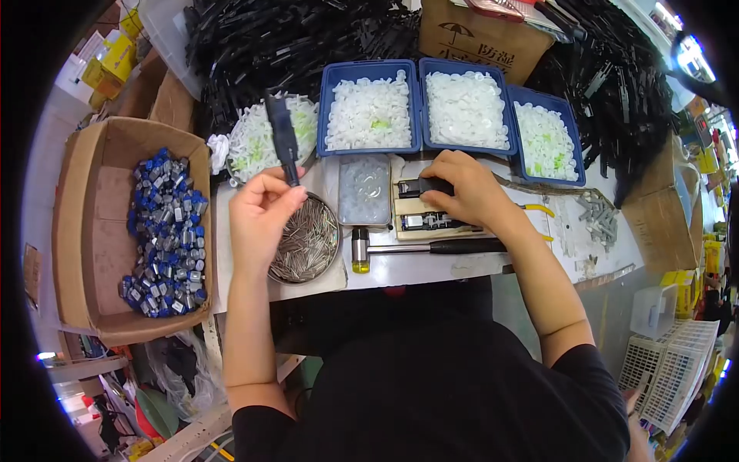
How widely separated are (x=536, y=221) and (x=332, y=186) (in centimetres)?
33.6

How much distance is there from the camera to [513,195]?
0.343 m

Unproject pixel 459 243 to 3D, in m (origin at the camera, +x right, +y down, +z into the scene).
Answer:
(0.103, 0.011, 0.325)

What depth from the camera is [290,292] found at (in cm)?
32.9

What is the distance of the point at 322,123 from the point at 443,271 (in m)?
0.275

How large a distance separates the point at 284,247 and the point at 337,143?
6.78 inches

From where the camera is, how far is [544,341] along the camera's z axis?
272mm

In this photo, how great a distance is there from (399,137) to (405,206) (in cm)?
10.1

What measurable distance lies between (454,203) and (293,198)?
0.599 ft

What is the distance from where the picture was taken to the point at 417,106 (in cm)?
30.1

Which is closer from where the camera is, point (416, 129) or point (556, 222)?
point (416, 129)

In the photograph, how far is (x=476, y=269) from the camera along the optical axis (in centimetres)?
33.1

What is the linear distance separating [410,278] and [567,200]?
322mm

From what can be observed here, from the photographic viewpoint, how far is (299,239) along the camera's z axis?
1.107ft

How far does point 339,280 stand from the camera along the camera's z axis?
33.0cm

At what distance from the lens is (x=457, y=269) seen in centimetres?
33.1

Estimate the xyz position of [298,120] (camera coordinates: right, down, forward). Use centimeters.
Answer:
(-13.8, -18.2, 32.5)

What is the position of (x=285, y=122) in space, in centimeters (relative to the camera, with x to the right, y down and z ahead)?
(-9.6, -10.7, 19.3)

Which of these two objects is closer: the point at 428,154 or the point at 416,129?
the point at 416,129

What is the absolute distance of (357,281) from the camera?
1.101 ft
